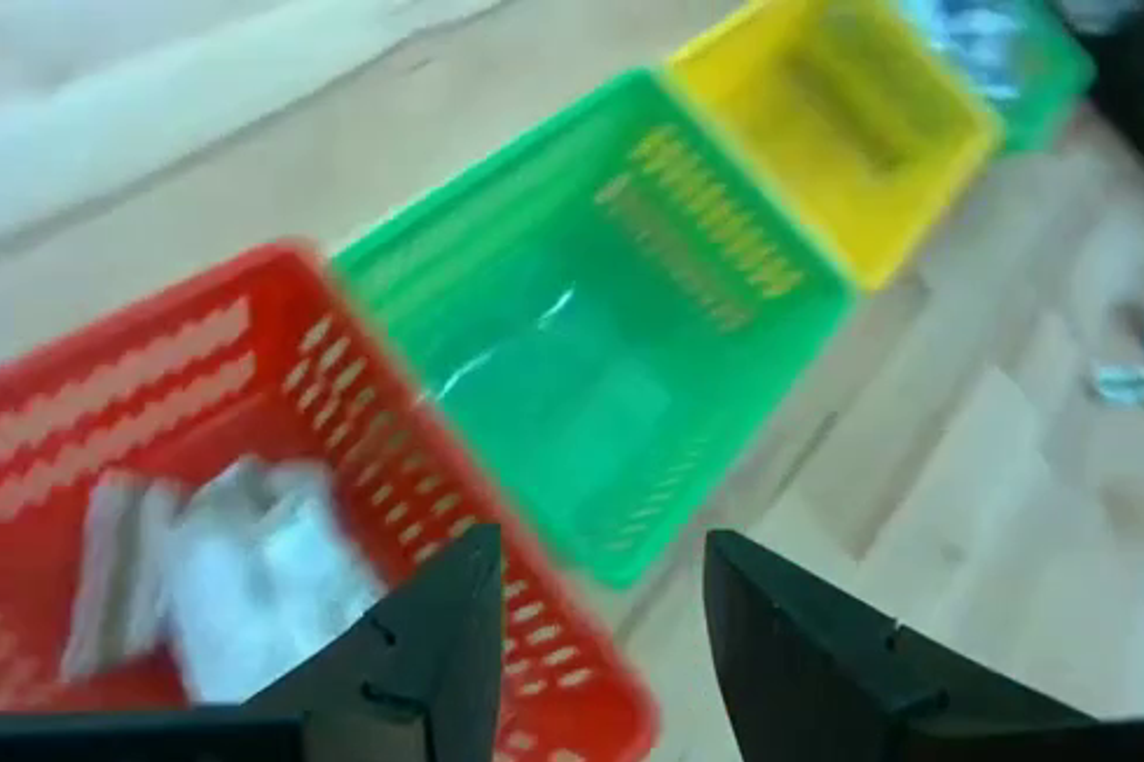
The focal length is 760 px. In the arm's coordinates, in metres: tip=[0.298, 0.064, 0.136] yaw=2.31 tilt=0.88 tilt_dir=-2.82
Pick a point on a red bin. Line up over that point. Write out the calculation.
Red bin: at (73, 470)
Going straight down, the gripper lands at: (383, 668)
Error right in the picture: about -0.088 m
Error up in the picture: about 0.042 m
Picture right, in the arm's axes = (cos(yaw), sin(yaw)) = (cos(2.31), sin(2.31)) = (-0.674, 0.739)
Picture up, in the arm's axes = (-sin(yaw), cos(yaw)) = (-0.739, -0.674)
Move = error right * picture right + error up * picture up = -0.088 * (-0.674, 0.739) + 0.042 * (-0.739, -0.674) = (0.028, -0.093) m
Target = tip + move = (0.298, 0.064) + (0.028, -0.093) = (0.326, -0.029) m
Distance to move = sqrt(0.028^2 + (-0.093)^2) = 0.097 m
Lined up already (within 0.02 m)? 0.097 >= 0.02, so no
